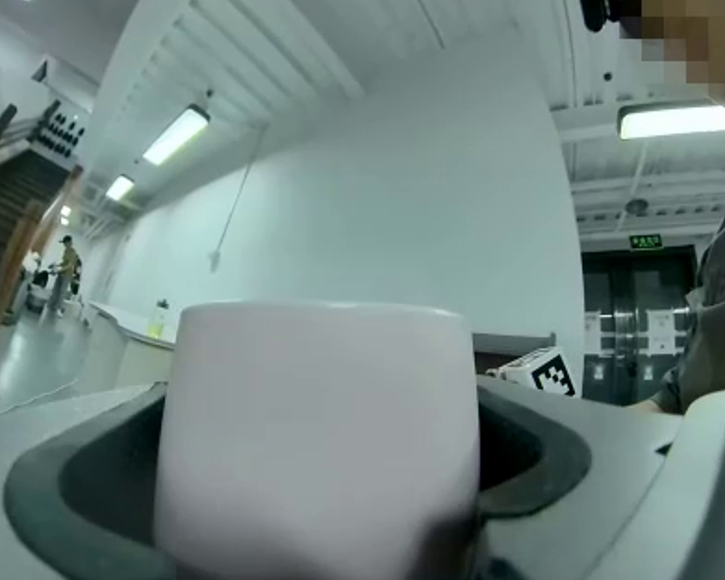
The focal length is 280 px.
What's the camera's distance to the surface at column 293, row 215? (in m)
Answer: 1.46
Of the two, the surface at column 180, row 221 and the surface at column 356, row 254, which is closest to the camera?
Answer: surface at column 356, row 254
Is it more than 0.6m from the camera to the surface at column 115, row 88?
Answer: yes
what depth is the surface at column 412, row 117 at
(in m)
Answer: 1.23
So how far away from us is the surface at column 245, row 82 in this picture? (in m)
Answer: 1.59
